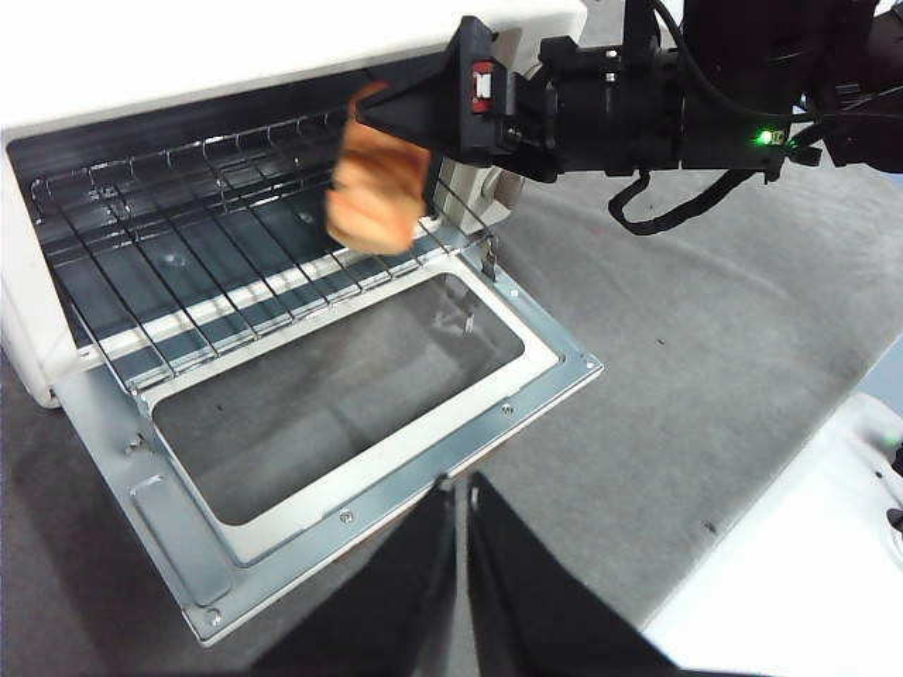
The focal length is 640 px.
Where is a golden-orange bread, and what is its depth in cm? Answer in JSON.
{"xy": [374, 203], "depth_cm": 37.4}
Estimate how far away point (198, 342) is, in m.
0.39
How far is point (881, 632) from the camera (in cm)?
41.5
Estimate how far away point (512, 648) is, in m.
0.07
